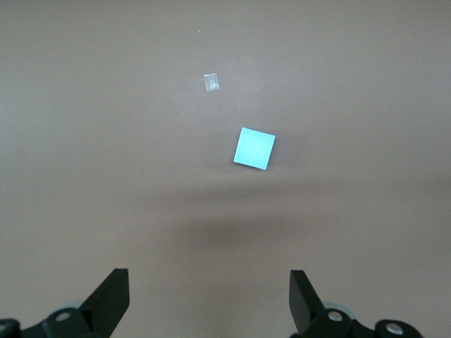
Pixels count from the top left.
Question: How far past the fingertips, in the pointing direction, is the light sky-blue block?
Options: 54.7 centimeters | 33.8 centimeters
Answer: 33.8 centimeters

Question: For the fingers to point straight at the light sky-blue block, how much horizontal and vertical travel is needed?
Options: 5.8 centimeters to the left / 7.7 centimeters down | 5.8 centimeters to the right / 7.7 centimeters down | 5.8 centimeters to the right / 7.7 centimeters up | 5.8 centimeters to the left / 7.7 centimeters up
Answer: 5.8 centimeters to the right / 7.7 centimeters up

